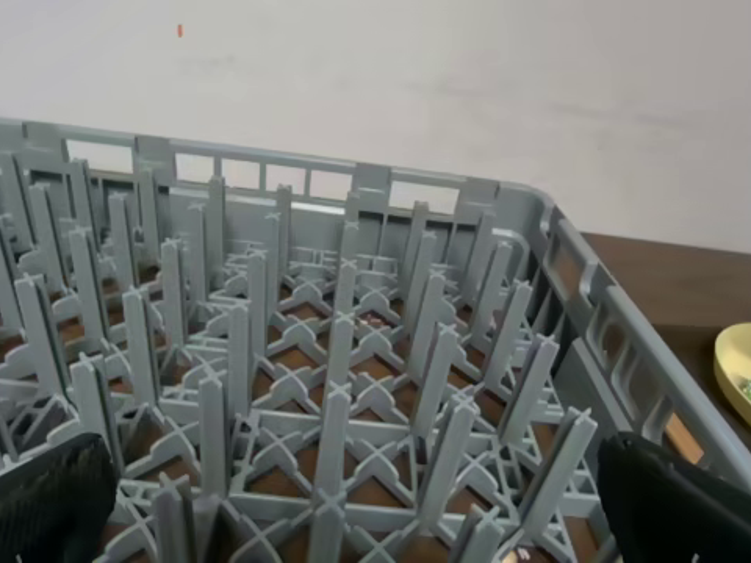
Operator: How close are the fingertips to the grey dish rack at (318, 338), distance-wise?
Robot: The gap is 0.28 meters.
